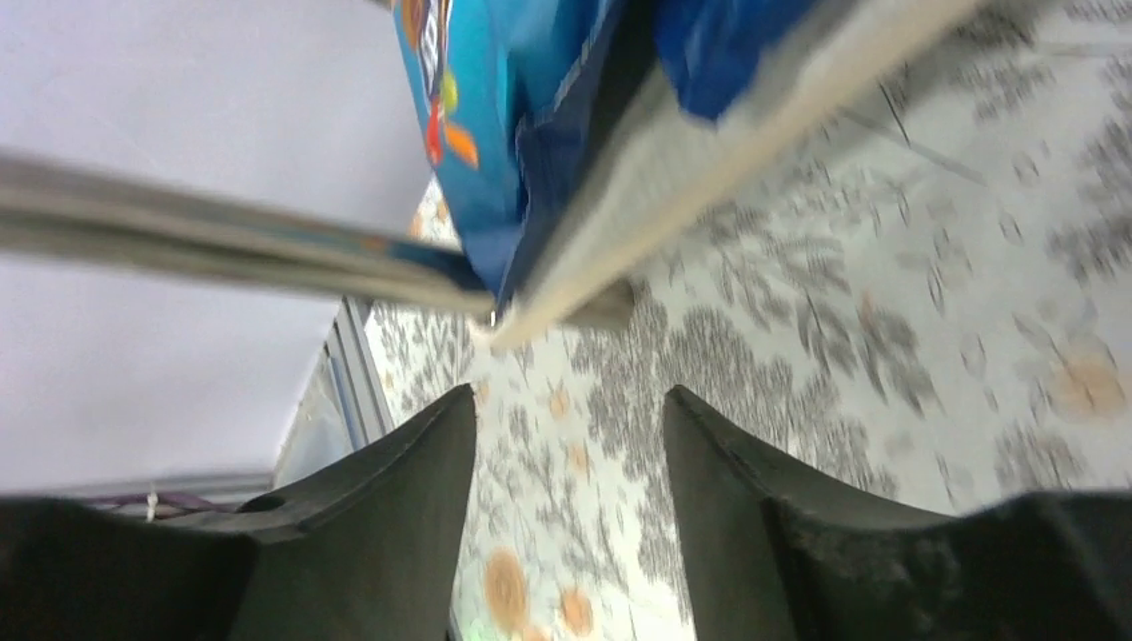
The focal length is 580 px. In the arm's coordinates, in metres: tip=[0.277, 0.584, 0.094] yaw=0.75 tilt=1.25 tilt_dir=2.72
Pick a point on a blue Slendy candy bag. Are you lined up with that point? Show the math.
Blue Slendy candy bag: pixel (717, 34)
Spot straight below the gripper: (745, 408)
Gap right in the image ≈ 0.059 m (as if seen from straight overhead; perspective puts the point's pixel left of the landing spot)
Gap up in the image ≈ 0.065 m
Image right, in the arm's axes = (cos(yaw), sin(yaw)) = (cos(0.75), sin(0.75)) = (0.732, 0.682)
Image up, in the arm's axes = (-sin(yaw), cos(yaw)) = (-0.682, 0.732)
Move = gap right × image right + gap up × image up = 0.059 × (0.732, 0.682) + 0.065 × (-0.682, 0.732) = (-0.001, 0.088) m
New position = tip + move = (0.277, 0.584) + (-0.001, 0.088) = (0.276, 0.672) m
Length of the move = √((-0.001)² + 0.088²) = 0.088 m
Lined up (within 0.02 m)? 0.088 ≥ 0.02, so no
